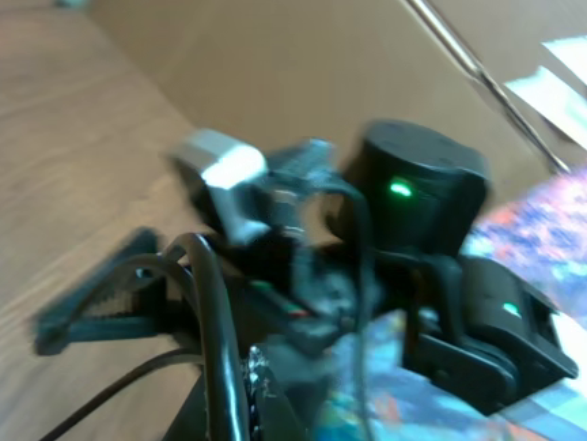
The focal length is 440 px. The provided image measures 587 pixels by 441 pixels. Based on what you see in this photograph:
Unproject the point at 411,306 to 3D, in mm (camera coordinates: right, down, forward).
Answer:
(69, 51, 270)

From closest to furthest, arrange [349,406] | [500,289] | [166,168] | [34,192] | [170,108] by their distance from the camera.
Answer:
[500,289]
[34,192]
[166,168]
[170,108]
[349,406]

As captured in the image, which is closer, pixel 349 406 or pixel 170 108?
pixel 170 108

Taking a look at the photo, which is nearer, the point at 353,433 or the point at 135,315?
the point at 135,315

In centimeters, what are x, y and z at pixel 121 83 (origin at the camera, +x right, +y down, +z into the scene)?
(-32.1, -25.5, 79.7)

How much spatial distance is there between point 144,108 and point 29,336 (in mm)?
496

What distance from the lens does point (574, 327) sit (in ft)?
0.97

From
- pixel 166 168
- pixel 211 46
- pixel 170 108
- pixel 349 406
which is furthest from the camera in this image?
pixel 349 406

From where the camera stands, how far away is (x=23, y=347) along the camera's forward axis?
0.43 metres

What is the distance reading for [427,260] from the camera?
25.6 cm

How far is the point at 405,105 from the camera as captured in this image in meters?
0.77

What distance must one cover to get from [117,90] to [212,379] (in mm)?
817

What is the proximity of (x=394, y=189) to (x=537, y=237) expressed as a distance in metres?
0.72

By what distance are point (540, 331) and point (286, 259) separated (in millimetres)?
158

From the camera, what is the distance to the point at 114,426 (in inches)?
17.91

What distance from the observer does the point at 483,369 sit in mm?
240

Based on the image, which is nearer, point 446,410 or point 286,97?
point 286,97

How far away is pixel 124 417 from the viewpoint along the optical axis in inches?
18.42

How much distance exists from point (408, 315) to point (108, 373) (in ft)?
1.22

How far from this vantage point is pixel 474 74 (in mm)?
728

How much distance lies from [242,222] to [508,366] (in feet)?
0.54

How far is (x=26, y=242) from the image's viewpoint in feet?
1.62

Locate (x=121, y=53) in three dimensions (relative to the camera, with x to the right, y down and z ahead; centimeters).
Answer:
(-34.2, -33.2, 85.0)
